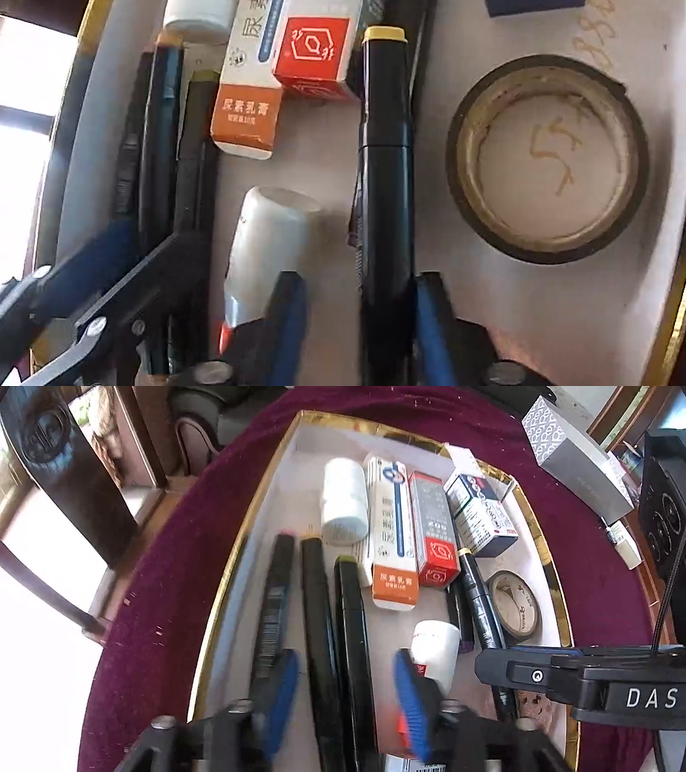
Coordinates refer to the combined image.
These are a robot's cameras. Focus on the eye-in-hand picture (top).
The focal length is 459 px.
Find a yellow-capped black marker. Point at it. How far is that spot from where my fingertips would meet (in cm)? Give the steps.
Where the fingertips would meet: at (364, 308), depth ≈ 12.9 cm
Yellow-capped black marker: at (384, 206), depth ≈ 11.5 cm
Ahead = object depth - fingertip depth = 11.5 - 12.9 = -1.4 cm
Right of the fingertips ≈ 0.5 cm
Down from the fingertips ≈ -3.1 cm
Straight-line distance = √(ahead² + right² + down²) = √((-1.4)² + 0.5² + (-3.1)²) = 3.4 cm
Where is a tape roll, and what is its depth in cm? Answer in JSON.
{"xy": [551, 161], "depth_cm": 12.5}
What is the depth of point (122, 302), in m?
0.127
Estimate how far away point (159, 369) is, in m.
0.152
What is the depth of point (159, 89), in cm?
15.9
